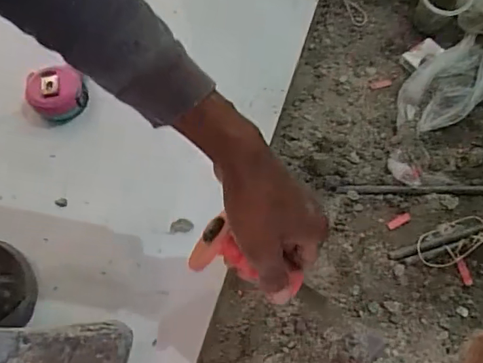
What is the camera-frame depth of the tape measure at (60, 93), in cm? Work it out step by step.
Edge pixels: (24, 94), (88, 95)
True size parallel to the image plane ≈ 7.9 cm
Apparent size = sqrt((88 - 24)^2 + (95 - 94)^2) = 64 px
Focal length ≈ 480 px
Depth = focal length * true size / apparent size = 480 * 7.9 / 64 = 59.2 cm
